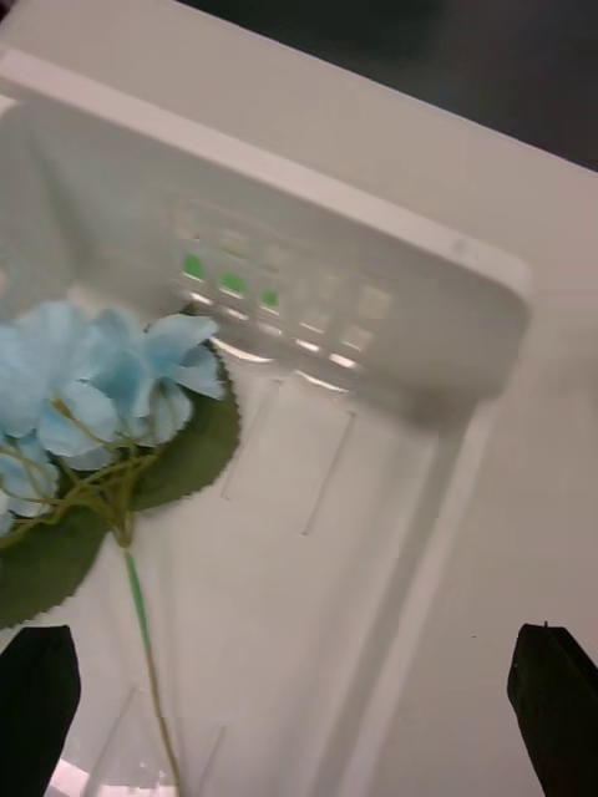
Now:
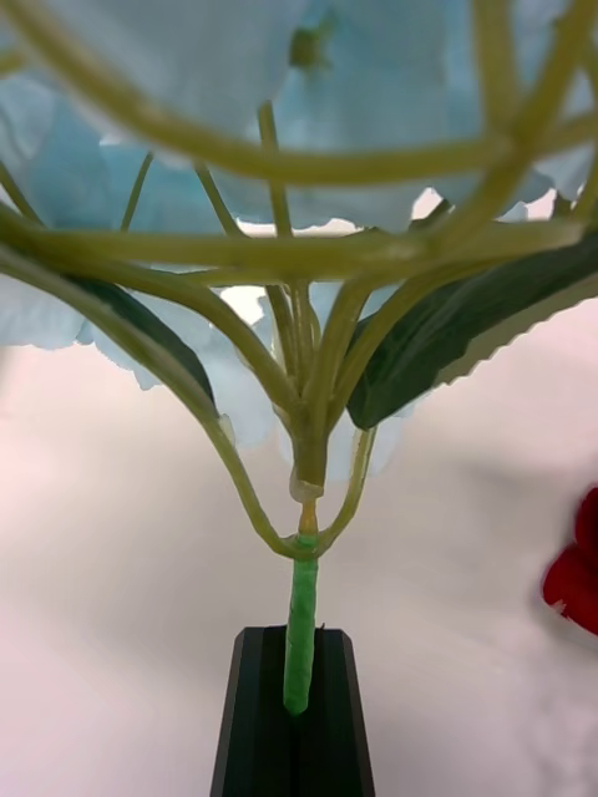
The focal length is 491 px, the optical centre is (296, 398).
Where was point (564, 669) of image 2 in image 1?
out of view
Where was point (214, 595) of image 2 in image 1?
out of view
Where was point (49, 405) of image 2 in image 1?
[449, 703]
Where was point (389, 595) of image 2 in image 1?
out of view
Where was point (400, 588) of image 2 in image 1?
out of view
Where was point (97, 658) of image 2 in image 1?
out of view
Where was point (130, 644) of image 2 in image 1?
out of view
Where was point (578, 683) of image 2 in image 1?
out of view
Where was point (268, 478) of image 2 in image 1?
out of view
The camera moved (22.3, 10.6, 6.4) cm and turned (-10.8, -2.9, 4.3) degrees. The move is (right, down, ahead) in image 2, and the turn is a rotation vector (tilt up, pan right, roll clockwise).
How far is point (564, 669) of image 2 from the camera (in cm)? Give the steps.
Match in image 1: out of view, so can't triangulate
Depth ≈ 22.3 cm
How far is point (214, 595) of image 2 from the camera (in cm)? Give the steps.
Match in image 1: out of view, so can't triangulate
Depth ≈ 22.3 cm
